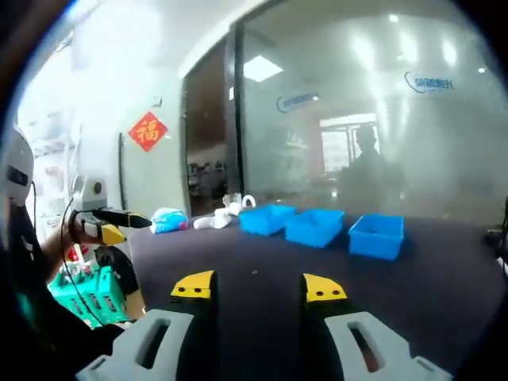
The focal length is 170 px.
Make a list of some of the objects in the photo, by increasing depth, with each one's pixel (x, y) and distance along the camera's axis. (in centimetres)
blue plastic bin: [378, 236]; 25.9 cm
blue plastic bin: [313, 228]; 36.2 cm
blue plastic bin: [269, 219]; 46.5 cm
blue plastic package: [165, 220]; 51.9 cm
white plastic object: [205, 222]; 55.3 cm
white plastic object: [221, 219]; 56.2 cm
white plastic object: [234, 208]; 71.4 cm

